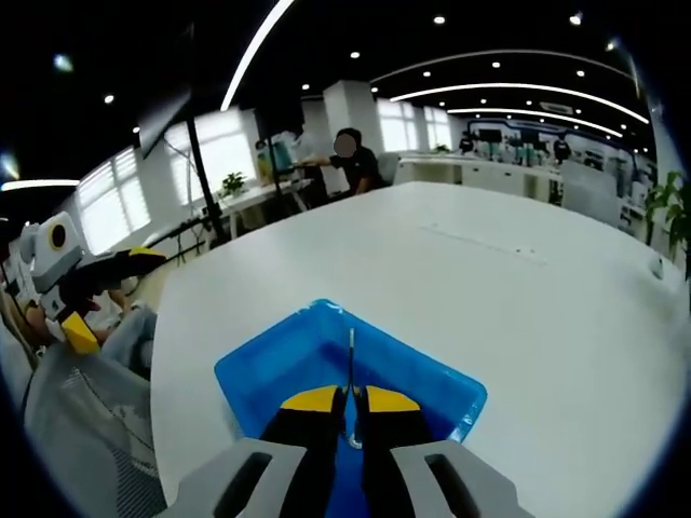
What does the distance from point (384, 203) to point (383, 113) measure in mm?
4582

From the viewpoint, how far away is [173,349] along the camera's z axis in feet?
0.82

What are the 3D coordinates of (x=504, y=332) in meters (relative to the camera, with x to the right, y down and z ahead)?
(0.167, 0.060, 0.198)

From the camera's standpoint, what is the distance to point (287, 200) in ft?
6.86

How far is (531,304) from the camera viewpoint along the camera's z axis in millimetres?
219

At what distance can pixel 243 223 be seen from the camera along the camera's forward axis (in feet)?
8.59

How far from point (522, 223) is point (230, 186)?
115.81 inches

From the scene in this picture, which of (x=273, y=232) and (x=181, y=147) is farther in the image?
(x=181, y=147)

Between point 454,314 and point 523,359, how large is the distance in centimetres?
9.9

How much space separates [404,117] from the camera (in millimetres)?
4216

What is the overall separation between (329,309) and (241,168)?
4032 mm

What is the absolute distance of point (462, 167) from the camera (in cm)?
213.7

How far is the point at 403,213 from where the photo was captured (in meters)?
0.60

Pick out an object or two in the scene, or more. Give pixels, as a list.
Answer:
- tweezers (351, 362)

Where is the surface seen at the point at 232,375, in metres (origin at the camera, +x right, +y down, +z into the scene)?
(-0.096, 0.081, 0.159)

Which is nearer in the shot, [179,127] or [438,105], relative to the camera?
[179,127]

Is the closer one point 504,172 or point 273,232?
point 273,232

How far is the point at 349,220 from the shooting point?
608 mm
